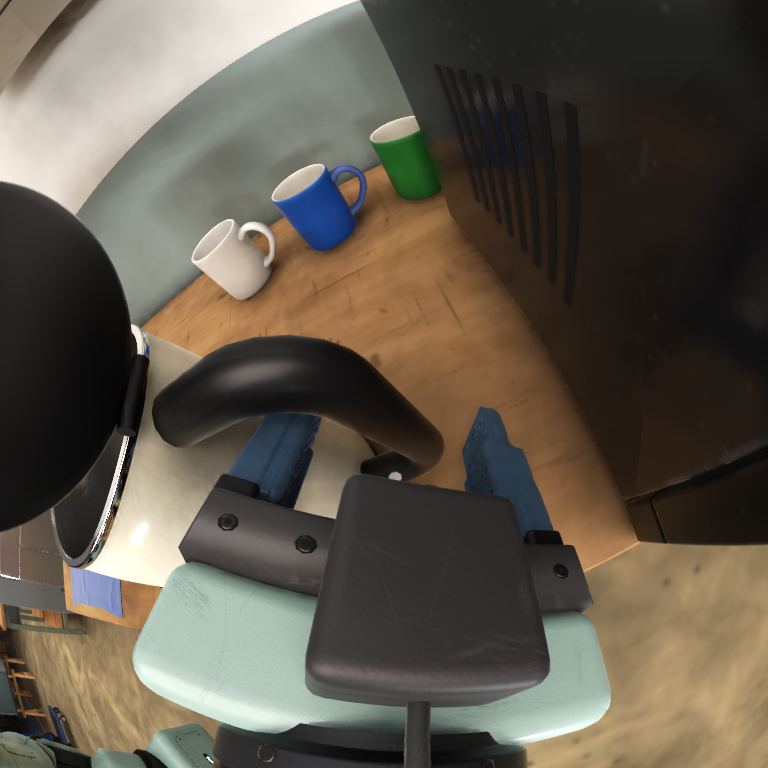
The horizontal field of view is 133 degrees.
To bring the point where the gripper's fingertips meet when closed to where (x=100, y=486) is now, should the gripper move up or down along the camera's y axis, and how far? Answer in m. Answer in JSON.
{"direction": "down", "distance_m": 0.051}

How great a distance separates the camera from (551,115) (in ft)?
0.25

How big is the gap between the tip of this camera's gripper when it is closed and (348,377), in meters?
0.07

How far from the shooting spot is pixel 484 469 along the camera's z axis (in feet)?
0.41

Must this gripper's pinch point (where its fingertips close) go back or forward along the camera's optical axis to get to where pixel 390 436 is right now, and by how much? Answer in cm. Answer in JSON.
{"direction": "back", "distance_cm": 3.0}

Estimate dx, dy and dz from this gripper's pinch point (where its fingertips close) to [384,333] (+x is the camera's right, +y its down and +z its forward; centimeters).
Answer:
(-0.6, -6.3, 15.6)

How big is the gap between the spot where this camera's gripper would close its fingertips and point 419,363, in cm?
13.4

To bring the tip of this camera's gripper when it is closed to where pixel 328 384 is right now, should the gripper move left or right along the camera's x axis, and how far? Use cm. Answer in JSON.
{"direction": "left", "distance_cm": 2.2}

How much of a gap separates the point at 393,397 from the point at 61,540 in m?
0.18

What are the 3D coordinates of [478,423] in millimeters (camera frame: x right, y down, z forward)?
(44, 18, 148)

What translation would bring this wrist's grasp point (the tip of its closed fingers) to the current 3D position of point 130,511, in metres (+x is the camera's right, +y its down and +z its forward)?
(-0.094, 0.029, -0.074)

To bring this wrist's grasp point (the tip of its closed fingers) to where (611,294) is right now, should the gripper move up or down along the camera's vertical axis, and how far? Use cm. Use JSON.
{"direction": "up", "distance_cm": 5.1}

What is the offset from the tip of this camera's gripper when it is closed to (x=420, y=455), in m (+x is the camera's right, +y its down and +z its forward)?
(0.011, 0.020, 0.001)

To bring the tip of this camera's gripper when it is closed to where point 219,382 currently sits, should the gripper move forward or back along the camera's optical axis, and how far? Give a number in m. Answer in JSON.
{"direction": "back", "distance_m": 0.074}

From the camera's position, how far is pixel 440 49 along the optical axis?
106 mm

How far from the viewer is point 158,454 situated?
9.5 centimetres

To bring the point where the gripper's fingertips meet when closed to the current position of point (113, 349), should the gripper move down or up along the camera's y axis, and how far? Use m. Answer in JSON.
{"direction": "up", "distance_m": 0.026}

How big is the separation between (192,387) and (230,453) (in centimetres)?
4.6

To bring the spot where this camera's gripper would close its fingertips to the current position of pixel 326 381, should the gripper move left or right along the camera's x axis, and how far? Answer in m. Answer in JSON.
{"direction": "left", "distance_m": 0.023}

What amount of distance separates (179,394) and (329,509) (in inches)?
4.41
